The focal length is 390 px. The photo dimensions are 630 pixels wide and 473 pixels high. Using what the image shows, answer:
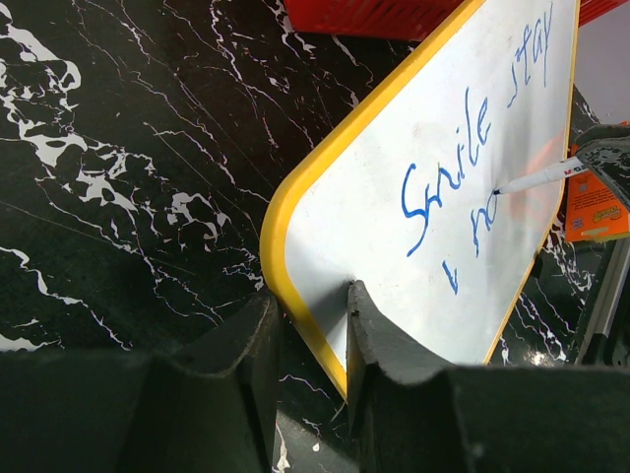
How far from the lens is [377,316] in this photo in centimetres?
10.4

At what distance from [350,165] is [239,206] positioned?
169mm

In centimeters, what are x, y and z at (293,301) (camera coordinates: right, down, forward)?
(-0.7, 1.9, 12.1)

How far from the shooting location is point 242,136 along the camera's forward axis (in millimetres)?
298

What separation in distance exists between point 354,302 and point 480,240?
0.521 feet

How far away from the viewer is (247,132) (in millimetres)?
301

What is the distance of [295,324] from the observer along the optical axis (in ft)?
0.421

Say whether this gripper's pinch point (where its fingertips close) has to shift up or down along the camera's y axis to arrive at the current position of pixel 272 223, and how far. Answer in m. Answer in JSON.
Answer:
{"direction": "up", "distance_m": 0.024}

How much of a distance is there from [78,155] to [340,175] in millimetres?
199

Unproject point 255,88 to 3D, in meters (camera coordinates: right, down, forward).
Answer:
(-0.050, -0.124, 0.313)

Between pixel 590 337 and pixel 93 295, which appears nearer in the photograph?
pixel 93 295

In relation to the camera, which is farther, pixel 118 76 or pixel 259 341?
pixel 118 76

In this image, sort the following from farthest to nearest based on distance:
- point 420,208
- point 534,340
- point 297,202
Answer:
point 534,340 → point 420,208 → point 297,202

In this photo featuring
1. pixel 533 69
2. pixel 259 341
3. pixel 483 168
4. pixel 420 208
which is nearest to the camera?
pixel 259 341

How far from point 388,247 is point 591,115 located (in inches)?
24.09

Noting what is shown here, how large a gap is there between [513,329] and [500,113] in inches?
10.07

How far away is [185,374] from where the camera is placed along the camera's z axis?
0.040m

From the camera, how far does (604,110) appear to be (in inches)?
23.68

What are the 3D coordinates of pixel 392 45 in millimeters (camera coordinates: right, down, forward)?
(80, -205, 402)

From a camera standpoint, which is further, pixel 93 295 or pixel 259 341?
pixel 93 295

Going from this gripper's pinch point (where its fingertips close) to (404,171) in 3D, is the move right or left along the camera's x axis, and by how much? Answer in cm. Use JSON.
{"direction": "right", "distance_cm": 3.8}

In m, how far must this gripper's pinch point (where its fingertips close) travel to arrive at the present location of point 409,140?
0.071

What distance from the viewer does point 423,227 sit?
7.09 inches

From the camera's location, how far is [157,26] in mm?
284

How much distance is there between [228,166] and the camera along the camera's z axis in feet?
0.942

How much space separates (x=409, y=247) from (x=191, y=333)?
0.512 ft

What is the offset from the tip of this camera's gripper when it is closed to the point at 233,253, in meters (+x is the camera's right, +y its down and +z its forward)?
(-0.057, -0.010, 0.125)
